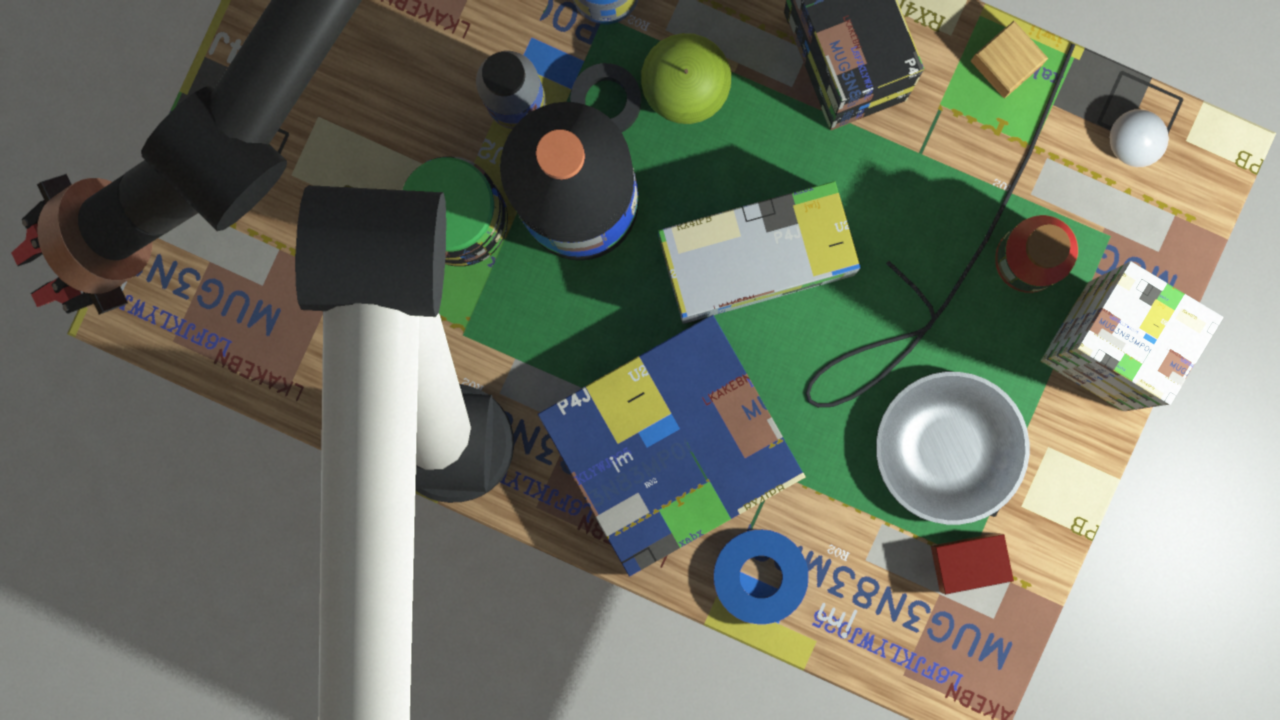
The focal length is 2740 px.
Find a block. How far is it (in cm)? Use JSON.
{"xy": [1009, 59], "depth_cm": 202.3}
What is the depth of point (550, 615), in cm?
267.2
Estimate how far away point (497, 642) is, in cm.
267.1
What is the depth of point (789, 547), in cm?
203.0
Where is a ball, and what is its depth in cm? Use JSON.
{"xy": [1139, 138], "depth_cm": 201.4}
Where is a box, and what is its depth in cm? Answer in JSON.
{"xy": [671, 445], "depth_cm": 200.1}
